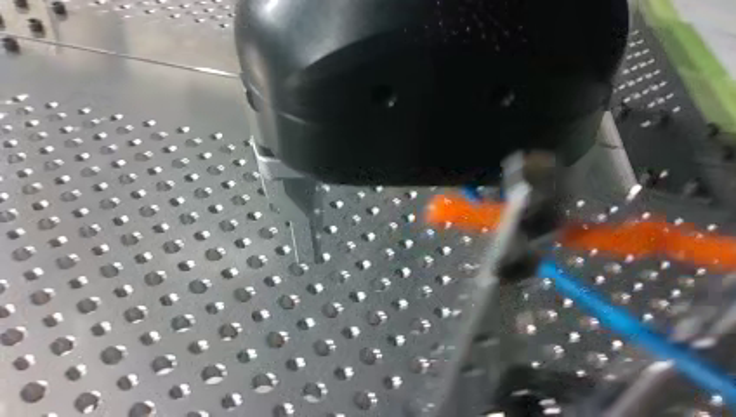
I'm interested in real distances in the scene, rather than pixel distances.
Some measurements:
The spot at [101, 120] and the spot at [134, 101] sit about 3 centimetres from each other.
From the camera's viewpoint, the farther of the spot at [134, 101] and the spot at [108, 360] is the spot at [134, 101].
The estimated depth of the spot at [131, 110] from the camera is 32 centimetres.
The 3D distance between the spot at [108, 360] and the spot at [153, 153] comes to 13 centimetres.
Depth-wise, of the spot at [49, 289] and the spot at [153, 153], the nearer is the spot at [49, 289].
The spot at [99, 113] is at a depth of 32 centimetres.
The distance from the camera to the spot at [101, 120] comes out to 31 centimetres.
